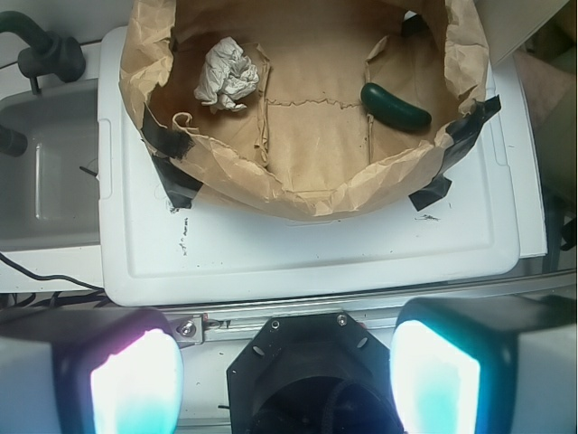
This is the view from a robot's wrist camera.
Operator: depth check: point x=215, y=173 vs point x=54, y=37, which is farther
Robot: point x=54, y=37
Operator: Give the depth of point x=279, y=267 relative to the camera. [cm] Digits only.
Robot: 29.2
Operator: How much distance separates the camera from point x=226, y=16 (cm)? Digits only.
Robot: 28.0
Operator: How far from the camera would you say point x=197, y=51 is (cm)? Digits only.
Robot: 29.5
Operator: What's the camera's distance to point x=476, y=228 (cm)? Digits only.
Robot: 28.8
